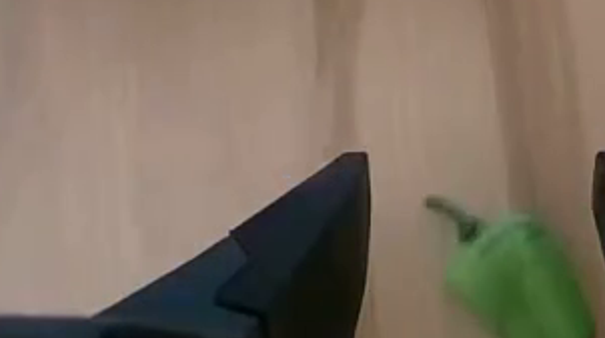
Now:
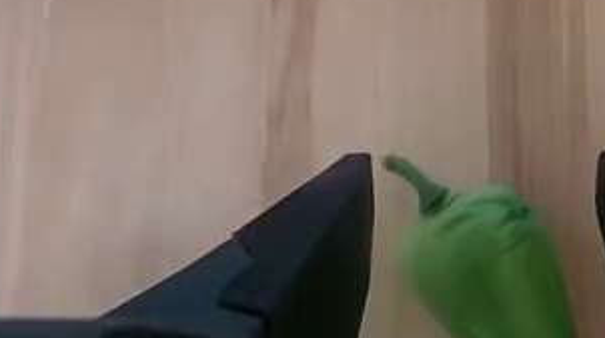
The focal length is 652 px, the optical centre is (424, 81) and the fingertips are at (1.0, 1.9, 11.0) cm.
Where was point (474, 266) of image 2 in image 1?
[505, 280]
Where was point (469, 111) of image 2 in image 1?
[488, 150]
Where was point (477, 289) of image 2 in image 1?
[510, 298]
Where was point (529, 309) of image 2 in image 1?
[553, 308]
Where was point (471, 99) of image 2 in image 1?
[488, 140]
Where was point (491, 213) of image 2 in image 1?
[516, 235]
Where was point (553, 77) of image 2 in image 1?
[553, 113]
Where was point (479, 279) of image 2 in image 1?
[511, 290]
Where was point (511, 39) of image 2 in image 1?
[515, 84]
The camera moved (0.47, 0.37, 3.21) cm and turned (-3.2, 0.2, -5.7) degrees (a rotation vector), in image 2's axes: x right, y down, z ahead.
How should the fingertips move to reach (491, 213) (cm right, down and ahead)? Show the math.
Match in image 1: (516, 235)
Lens distortion: small, but the point shifts too little to triangulate reliably
Estimated depth ~ 12.1 cm
Right of the camera = (x - centre x) * depth / focal length = (491 - 424) * 12.1 / 652 = 1.2 cm
Down from the camera = (y - centre y) * depth / focal length = (213 - 81) * 12.1 / 652 = 2.4 cm
From the fingertips = (right, down, depth) - fingertips = (1.2, 2.4, 12.1) - (1.0, 1.9, 11.0) = (0.2, 0.5, 1.1) cm
If I closed now, would that point be between the fingertips? maybe
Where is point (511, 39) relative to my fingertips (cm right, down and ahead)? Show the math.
Match in image 1: (515, 84)
Lens distortion: small, but the point shifts too little to triangulate reliably
Estimated depth ~ 14.3 cm
Right of the camera = (x - centre x) * depth / focal length = (511 - 424) * 14.3 / 652 = 1.9 cm
Down from the camera = (y - centre y) * depth / focal length = (39 - 81) * 14.3 / 652 = -0.9 cm
From the fingertips = (right, down, depth) - fingertips = (1.9, -0.9, 14.3) - (1.0, 1.9, 11.0) = (0.9, -2.8, 3.3) cm
If I closed now, would that point be between the fingertips? no
